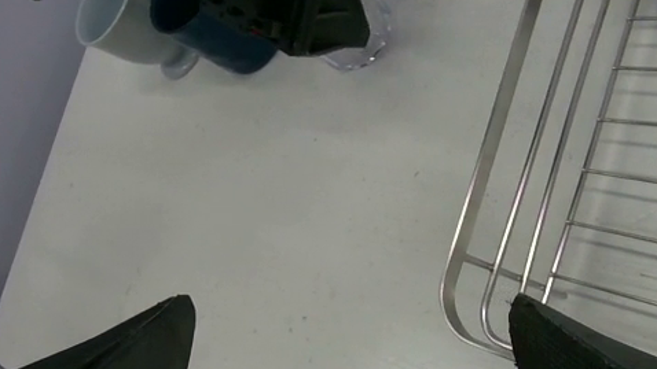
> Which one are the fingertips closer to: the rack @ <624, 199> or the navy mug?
rack
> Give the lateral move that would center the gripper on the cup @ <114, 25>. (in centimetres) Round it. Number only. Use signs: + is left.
21
